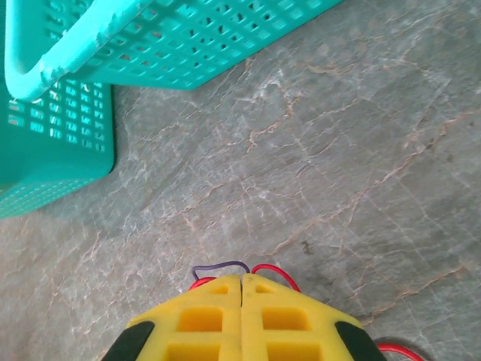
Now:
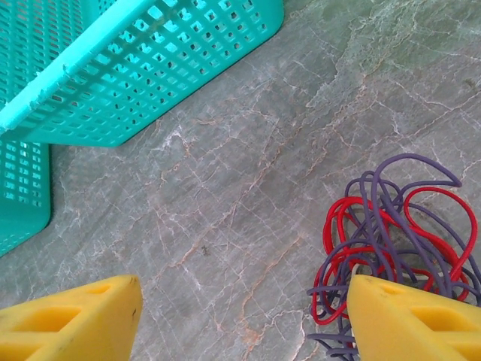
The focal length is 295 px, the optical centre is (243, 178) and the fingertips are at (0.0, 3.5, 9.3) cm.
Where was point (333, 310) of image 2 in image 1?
out of view
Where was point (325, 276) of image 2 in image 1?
out of view
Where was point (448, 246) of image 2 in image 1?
out of view
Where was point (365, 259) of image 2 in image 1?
out of view
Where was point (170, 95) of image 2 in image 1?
[275, 26]
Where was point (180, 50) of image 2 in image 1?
out of view
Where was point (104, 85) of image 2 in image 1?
[194, 8]
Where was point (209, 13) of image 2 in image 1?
out of view
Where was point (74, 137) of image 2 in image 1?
[144, 78]
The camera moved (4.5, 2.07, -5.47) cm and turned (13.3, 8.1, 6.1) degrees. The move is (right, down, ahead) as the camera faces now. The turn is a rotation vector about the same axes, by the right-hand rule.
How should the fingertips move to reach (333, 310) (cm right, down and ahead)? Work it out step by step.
Same point in image 1: out of view, so can't triangulate
Depth ≈ 14.4 cm
Right of the camera ≈ 4.4 cm
Down from the camera ≈ 6.6 cm
From the fingertips = (right, down, depth) − fingertips = (4.4, 6.6, 14.4) − (0.0, 3.5, 9.3) = (4.4, 3.1, 5.1) cm
Between the fingers? no
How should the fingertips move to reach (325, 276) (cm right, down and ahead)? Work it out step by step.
Same point in image 1: out of view, so can't triangulate
Depth ≈ 15.6 cm
Right of the camera = (x − centre x) × depth / focal length = (325 − 243) × 15.6 / 295 = 4.3 cm
Down from the camera = (y − centre y) × depth / focal length = (276 − 178) × 15.6 / 295 = 5.2 cm
From the fingertips = (right, down, depth) − fingertips = (4.3, 5.2, 15.6) − (0.0, 3.5, 9.3) = (4.3, 1.7, 6.3) cm
Between the fingers? no
